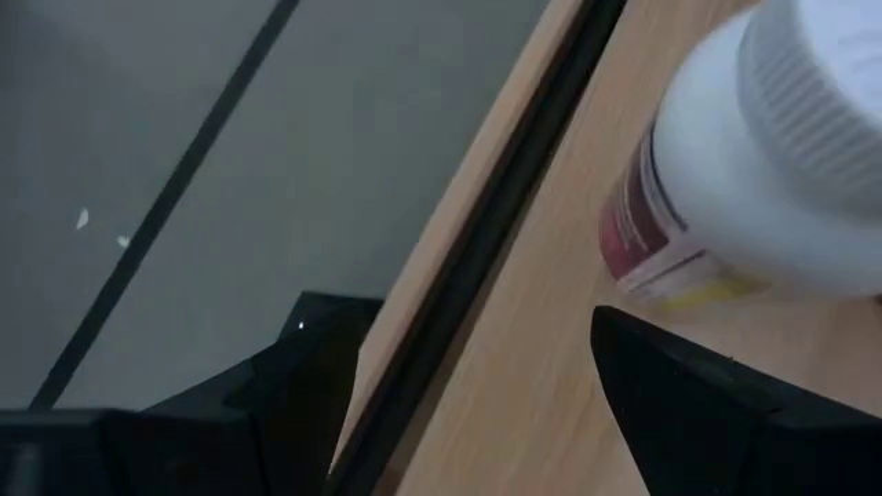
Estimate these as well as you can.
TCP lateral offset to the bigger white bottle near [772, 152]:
50 mm to the right.
